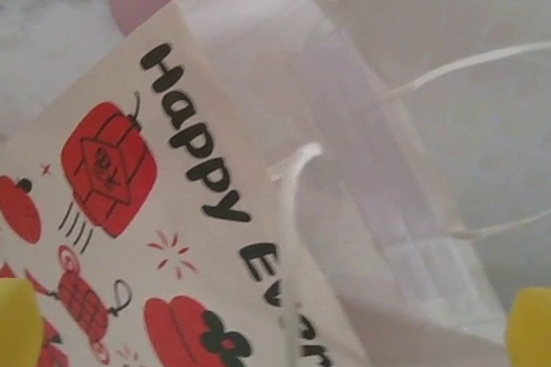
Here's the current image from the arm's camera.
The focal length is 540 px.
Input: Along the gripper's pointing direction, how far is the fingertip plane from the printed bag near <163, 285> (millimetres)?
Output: approx. 92 mm
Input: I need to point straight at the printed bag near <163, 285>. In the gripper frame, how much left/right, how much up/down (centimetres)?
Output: 4.6 cm to the left and 8.5 cm down
